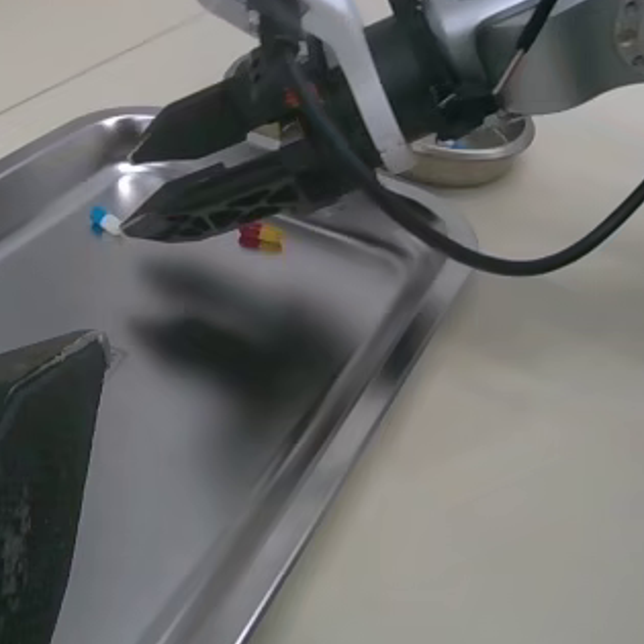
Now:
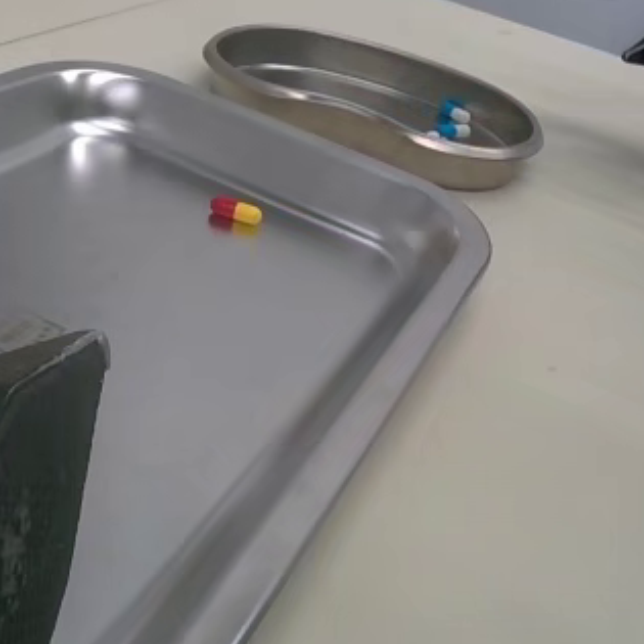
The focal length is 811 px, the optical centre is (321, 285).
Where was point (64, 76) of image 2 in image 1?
[106, 124]
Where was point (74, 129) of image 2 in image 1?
[119, 169]
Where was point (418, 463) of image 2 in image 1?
[418, 442]
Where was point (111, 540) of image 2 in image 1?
[179, 521]
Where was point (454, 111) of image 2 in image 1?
hidden
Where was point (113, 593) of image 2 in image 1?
[184, 560]
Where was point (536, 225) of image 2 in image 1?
[529, 216]
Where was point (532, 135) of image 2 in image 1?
[523, 132]
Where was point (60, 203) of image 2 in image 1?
[114, 240]
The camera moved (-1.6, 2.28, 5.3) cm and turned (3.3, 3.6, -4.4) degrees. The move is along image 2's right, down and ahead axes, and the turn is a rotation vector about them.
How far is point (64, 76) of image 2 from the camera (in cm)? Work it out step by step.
In image 1: (106, 124)
Lens distortion: small
Corrected for the turn = (106, 124) rotated by (-3.3, -3.6, 4.4) degrees = (64, 151)
Shift in y = 151 - 76 = 75 px
Pixels from centre = 151 - 285 = -134 px
Depth = (focal length * move down - pixels from centre * move ahead) / shift = (811 * 2.28 - (-134) * 5.3) / 75 = (1849.08 - (-710.2)) / 75 = 2559.28 / 75 = 34.1 cm
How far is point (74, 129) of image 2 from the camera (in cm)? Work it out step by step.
In image 1: (119, 169)
Lens distortion: small
Corrected for the turn = (119, 169) rotated by (-3.3, -3.6, 4.4) degrees = (74, 197)
Shift in y = 197 - 129 = 68 px
Pixels from centre = 197 - 285 = -88 px
Depth = (focal length * move down - pixels from centre * move ahead) / shift = (811 * 2.28 - (-88) * 5.3) / 68 = (1849.08 - (-466.4)) / 68 = 2315.48 / 68 = 34.1 cm
